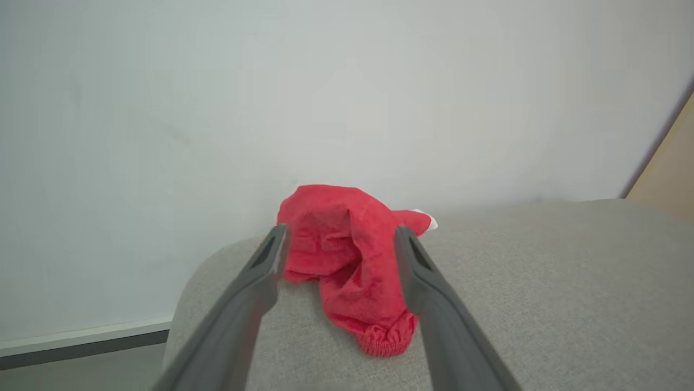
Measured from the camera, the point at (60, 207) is 35.9 cm away.
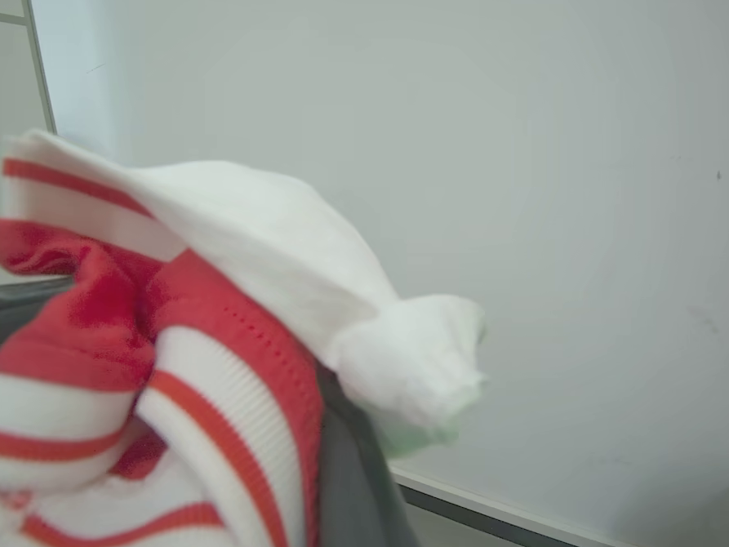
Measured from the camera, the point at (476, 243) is 58.2 cm away.
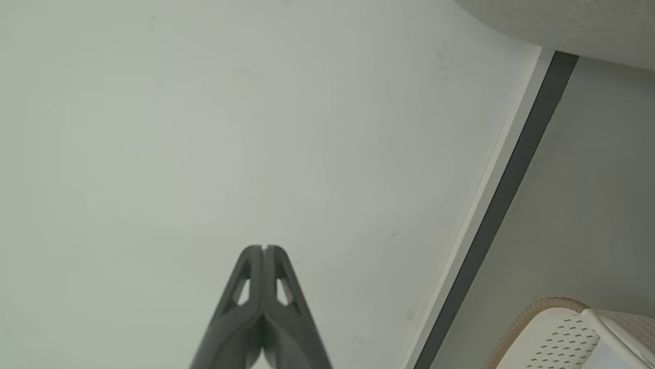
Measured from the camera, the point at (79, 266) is 58.5 cm away.
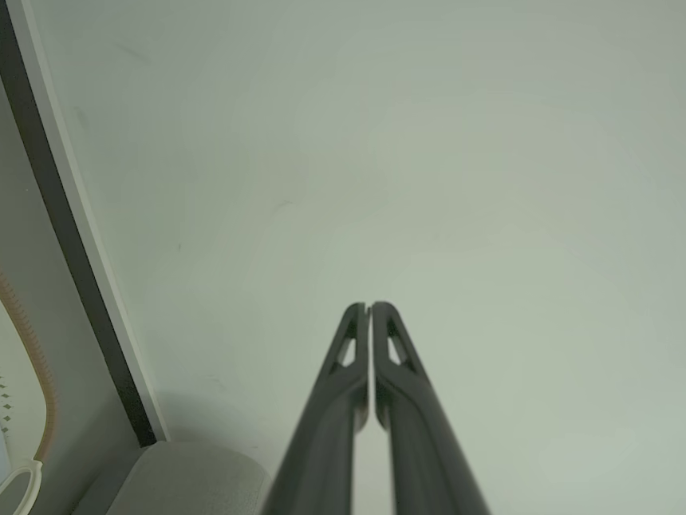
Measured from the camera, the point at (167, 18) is 51.3 cm away.
